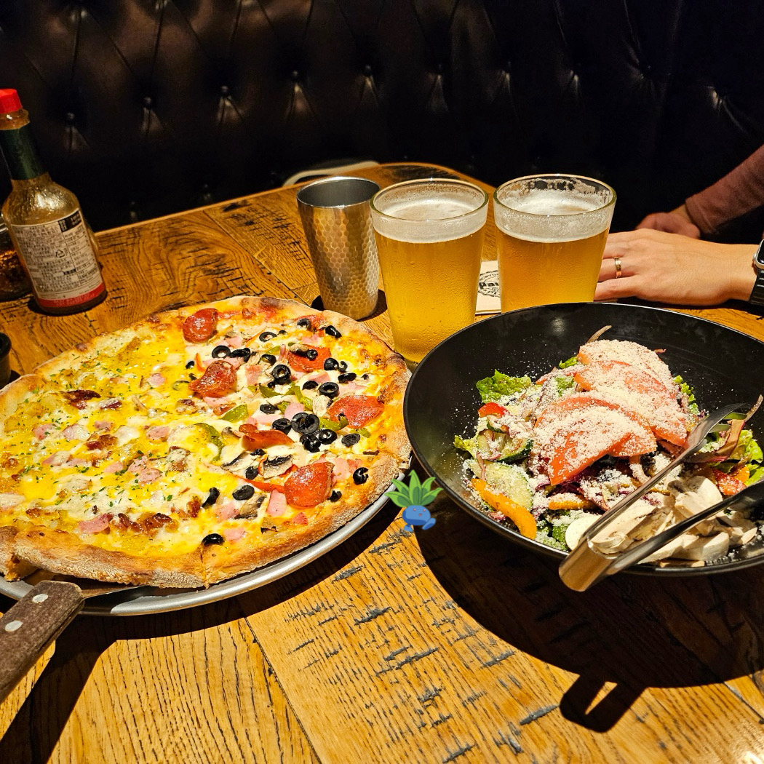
Q: Width across the beer glass near [429, 259], please. Answer in centimeters. Digits only.
A: 8.1
Q: Before I go further, how long is the stainless steel tumbler, in centimeters? Digits only.
A: 12.7
Q: Determine the distance from the paper coaster near [488, 288] to the tomato slice near [594, 402]. Answer in centimeters. Digits only.
A: 28.5
Q: Which of these is closer to the viewer: the paper coaster or the beer glass near [429, 259]?
A: beer glass
